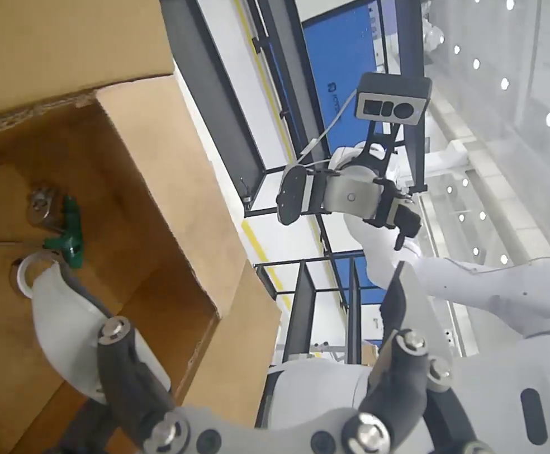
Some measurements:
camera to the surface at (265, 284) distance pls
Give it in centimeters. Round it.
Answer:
around 202 cm
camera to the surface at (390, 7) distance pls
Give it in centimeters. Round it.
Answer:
around 235 cm
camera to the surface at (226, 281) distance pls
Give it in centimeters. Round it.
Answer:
around 30 cm
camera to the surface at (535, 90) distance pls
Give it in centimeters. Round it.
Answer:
around 407 cm
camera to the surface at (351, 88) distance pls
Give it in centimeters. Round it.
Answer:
around 273 cm
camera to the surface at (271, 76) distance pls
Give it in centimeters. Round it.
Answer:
around 285 cm
